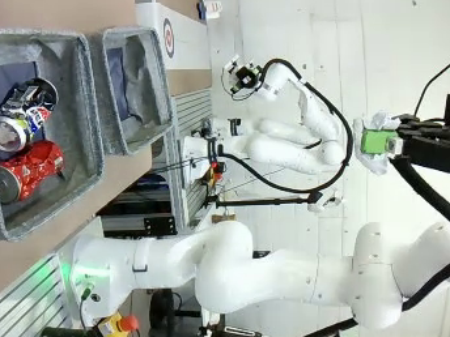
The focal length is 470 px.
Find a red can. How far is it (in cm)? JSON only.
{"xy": [24, 170], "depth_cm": 55.0}
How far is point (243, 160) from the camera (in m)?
2.27
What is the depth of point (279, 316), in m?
4.09
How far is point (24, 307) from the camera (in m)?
0.88
